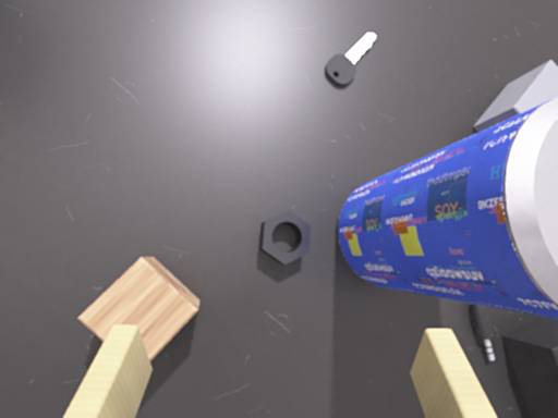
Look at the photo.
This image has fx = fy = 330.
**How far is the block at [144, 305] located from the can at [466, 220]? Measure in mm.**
127 millimetres

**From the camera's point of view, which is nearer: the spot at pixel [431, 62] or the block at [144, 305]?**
The block at [144, 305]

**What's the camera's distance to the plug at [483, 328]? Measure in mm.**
203 millimetres

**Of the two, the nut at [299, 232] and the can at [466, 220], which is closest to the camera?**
The can

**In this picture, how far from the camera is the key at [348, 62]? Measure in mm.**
213 millimetres

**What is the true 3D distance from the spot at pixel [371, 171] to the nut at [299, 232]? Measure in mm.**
65 millimetres

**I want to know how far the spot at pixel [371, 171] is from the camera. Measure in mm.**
210 millimetres

